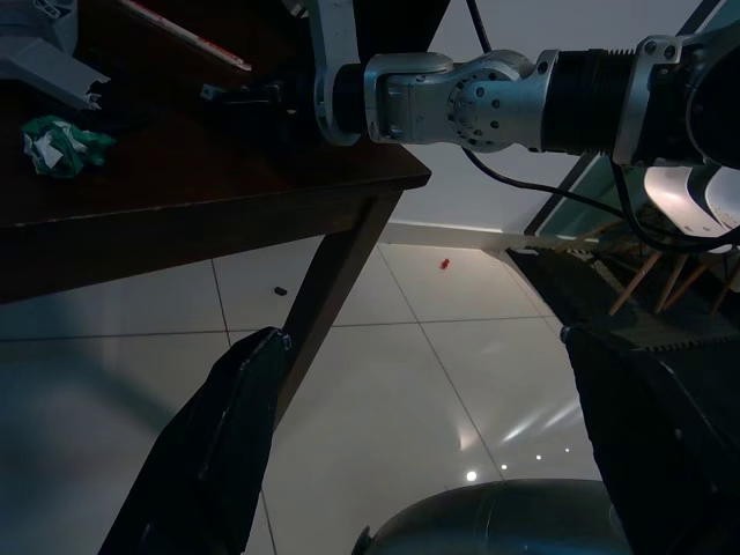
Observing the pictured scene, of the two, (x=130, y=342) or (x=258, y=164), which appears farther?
(x=130, y=342)

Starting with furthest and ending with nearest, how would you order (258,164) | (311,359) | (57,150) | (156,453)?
1. (311,359)
2. (258,164)
3. (57,150)
4. (156,453)

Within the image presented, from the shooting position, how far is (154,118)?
0.33 meters

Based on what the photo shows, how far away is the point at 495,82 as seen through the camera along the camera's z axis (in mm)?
274

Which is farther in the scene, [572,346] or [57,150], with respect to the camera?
[57,150]

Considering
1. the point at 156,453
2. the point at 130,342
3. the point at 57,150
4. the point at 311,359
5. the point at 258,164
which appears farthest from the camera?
the point at 130,342

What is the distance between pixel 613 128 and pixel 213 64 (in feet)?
1.17

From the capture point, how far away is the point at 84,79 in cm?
30.4

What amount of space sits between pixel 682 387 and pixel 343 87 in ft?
0.96

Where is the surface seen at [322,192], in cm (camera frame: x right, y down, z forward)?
(-4.2, -6.6, 36.3)

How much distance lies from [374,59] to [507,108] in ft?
0.32

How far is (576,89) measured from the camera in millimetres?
253

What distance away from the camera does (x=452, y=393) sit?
3.818 ft

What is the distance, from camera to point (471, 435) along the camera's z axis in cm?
108.8

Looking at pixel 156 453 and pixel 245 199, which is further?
pixel 245 199

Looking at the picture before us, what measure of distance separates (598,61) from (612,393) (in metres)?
0.23

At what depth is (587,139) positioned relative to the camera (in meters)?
0.26

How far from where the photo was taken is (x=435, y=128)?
31.0 centimetres

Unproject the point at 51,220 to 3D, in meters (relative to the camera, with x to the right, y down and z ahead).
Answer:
(-0.171, -0.031, 0.245)

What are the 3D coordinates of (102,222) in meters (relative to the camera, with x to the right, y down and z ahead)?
(-0.156, -0.032, 0.265)

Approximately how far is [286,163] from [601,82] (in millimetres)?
221

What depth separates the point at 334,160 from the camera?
1.300 ft

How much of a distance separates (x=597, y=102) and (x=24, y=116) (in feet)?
1.09
